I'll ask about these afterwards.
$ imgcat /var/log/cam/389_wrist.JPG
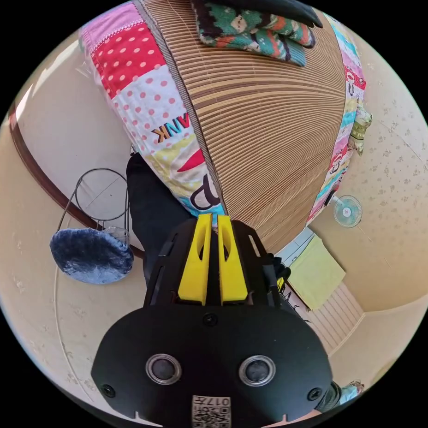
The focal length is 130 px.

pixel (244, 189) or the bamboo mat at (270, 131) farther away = pixel (244, 189)
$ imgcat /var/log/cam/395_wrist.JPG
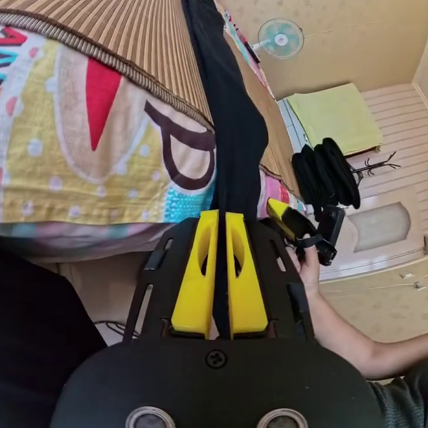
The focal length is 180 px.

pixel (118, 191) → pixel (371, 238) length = 238.7 centimeters
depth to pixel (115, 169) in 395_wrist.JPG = 11.0 centimeters
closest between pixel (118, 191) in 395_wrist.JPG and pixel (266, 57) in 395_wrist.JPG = pixel (118, 191) in 395_wrist.JPG
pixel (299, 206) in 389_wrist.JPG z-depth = 72.3 centimeters
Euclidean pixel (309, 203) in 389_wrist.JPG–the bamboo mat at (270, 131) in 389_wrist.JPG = 79.5 centimeters
